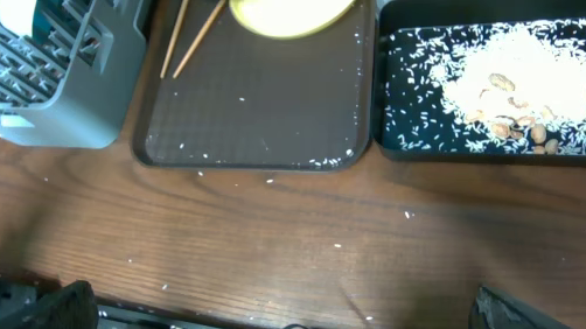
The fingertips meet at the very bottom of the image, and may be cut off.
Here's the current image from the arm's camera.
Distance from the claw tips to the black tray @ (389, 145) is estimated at 0.330 m.
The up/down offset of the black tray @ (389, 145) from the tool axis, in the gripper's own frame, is 0.062 m down.
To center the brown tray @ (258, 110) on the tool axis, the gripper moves 0.026 m left and 0.044 m down.
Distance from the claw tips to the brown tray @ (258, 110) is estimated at 0.382 m.
